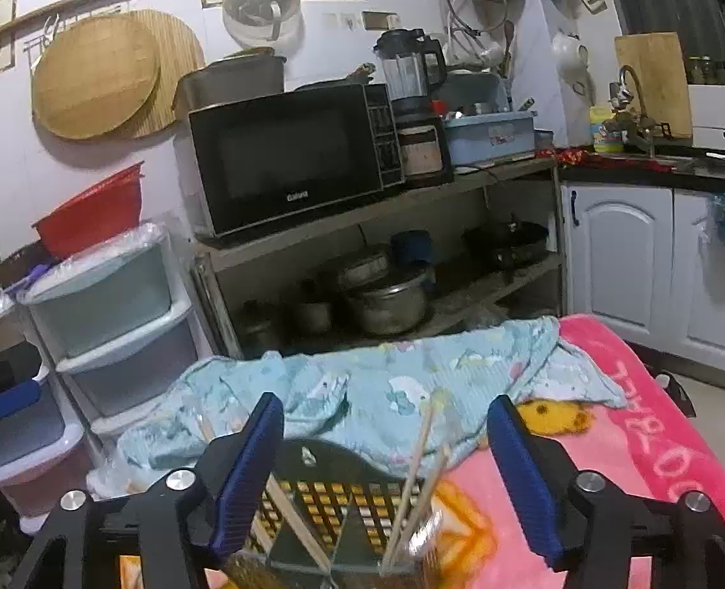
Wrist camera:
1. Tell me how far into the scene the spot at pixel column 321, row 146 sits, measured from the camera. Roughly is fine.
0.79 m
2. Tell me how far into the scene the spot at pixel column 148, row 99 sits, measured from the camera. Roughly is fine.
0.86 m
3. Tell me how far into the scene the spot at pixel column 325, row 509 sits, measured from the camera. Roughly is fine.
0.29 m
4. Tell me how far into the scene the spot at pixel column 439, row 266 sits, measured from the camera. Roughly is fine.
1.40 m
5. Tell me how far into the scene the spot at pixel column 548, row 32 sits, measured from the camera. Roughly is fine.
1.23 m
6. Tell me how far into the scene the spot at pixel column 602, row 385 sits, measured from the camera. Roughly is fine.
0.44 m
